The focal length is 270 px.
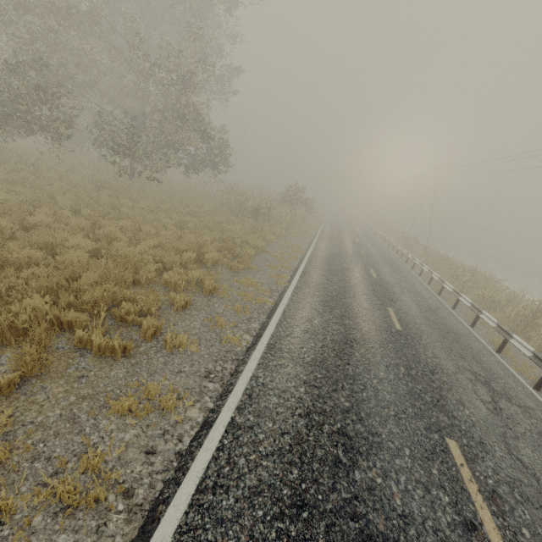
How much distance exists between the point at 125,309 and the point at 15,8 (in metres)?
16.2

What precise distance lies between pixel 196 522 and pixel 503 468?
4.85 metres

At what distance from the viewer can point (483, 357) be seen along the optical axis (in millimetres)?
8484

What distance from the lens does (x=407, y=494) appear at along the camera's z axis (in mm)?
3504

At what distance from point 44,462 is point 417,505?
442 centimetres

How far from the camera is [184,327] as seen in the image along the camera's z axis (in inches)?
232

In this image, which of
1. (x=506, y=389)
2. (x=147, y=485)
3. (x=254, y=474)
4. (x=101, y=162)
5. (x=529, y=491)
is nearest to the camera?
(x=147, y=485)

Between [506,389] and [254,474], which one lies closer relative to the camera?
[254,474]

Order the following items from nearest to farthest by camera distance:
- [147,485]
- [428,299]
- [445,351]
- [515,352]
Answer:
[147,485], [445,351], [515,352], [428,299]

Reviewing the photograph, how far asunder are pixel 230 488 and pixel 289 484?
27.7 inches

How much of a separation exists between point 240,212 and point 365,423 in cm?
1768

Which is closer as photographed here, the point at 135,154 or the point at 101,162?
the point at 135,154

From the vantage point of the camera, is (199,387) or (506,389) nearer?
(199,387)

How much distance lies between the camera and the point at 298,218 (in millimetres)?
26047

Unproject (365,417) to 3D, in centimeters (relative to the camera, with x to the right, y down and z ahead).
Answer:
(159, 247, 457)

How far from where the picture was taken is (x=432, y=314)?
1102 centimetres

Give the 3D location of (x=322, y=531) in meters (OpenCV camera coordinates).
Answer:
(0.54, 2.76, 2.88)

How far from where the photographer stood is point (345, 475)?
11.6 ft

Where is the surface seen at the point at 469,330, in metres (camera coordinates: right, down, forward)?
(7.86, 2.36, 10.73)

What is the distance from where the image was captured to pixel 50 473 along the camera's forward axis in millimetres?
2869

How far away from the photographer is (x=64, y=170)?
16.7 m

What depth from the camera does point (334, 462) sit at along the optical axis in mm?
3650

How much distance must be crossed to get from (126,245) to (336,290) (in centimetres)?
743
